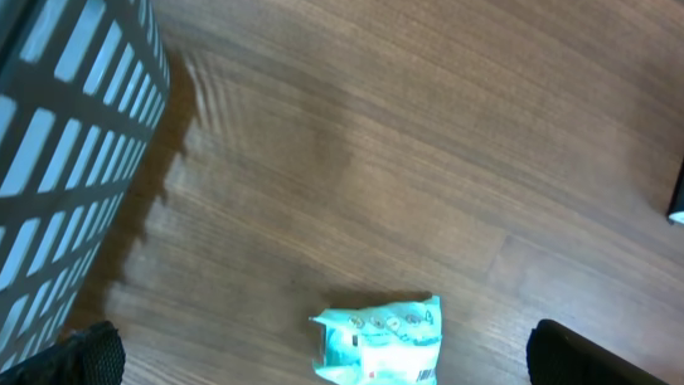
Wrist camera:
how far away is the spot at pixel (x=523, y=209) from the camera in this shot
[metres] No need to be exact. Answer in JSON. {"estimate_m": 0.38}
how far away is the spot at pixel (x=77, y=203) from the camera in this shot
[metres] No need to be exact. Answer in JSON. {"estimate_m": 0.19}
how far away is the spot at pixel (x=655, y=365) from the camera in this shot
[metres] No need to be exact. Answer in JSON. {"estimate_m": 0.42}
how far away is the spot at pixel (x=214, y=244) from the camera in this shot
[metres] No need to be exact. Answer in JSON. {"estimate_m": 0.33}
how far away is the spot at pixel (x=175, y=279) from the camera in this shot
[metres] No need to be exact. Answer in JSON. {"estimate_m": 0.32}
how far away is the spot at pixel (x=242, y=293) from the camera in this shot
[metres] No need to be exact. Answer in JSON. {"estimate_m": 0.33}
